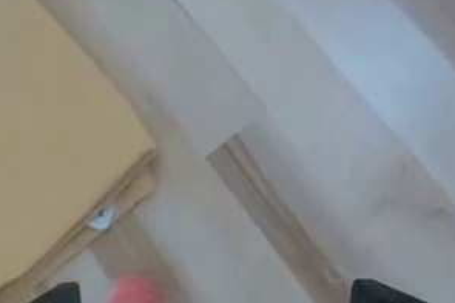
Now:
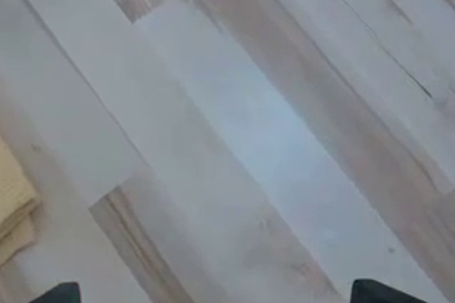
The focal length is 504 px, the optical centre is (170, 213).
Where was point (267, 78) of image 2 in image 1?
[397, 5]
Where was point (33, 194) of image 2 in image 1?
[150, 145]
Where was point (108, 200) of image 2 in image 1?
[227, 148]
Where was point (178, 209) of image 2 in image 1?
[300, 154]
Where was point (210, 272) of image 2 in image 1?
[337, 219]
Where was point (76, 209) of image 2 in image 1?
[194, 159]
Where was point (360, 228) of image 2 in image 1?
out of view
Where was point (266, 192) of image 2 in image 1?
[398, 132]
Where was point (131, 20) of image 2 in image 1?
out of view
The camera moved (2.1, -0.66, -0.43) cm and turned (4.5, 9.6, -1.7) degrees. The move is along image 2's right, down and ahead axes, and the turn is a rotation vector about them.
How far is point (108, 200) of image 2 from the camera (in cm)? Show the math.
In image 1: (227, 148)
Lens distortion: small
With the camera's turn undone = (227, 148) rotated by (-4.5, -9.6, 1.7) degrees = (143, 189)
Shift in x = 143 − 108 = 35 px
Pixels from centre = 143 − 170 = -27 px
Depth = (focal length × move right − pixels from centre × move ahead) ÷ shift = (504 × 2.1 − (-27) × (-0.43)) ÷ 35 = (1058.4 − 11.61) ÷ 35 = 1046.79 ÷ 35 = 29.9 cm
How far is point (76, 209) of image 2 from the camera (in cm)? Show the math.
In image 1: (194, 159)
Lens distortion: small
With the camera's turn undone = (194, 159) rotated by (-4.5, -9.6, 1.7) degrees = (110, 198)
Shift in x = 110 − 76 = 34 px
Pixels from centre = 110 − 170 = -60 px
Depth = (focal length × move right − pixels from centre × move ahead) ÷ shift = (504 × 2.1 − (-60) × (-0.43)) ÷ 34 = (1058.4 − 25.8) ÷ 34 = 1032.6 ÷ 34 = 30.4 cm
